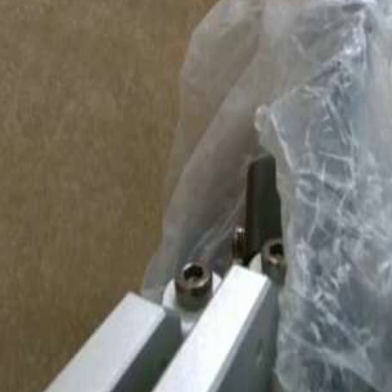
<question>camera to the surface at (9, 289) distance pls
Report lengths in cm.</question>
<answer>51 cm</answer>
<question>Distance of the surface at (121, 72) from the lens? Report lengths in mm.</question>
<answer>633 mm</answer>
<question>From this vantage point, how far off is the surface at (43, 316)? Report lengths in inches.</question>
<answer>20 in</answer>
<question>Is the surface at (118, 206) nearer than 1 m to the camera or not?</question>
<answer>Yes</answer>
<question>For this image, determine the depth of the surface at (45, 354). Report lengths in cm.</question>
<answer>50 cm</answer>
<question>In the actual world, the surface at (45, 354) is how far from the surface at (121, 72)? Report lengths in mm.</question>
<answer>300 mm</answer>
